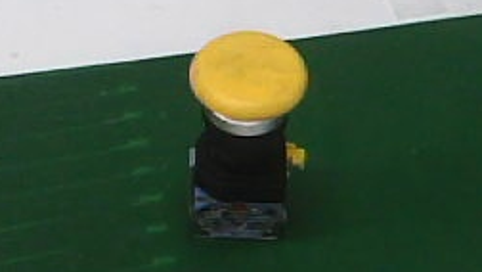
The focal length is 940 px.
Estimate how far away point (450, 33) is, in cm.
41.9
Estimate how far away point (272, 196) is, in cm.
33.4
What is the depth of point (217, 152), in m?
0.32
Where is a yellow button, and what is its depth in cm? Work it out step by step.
Location: (249, 75)
Endpoints: (190, 75), (306, 75)
Span in pixels = 306 - 190 = 116 px
Actual span ≈ 3.7 cm
Depth = focal length × actual span / span in pixels = 940 × 3.7 / 116 = 30.0 cm
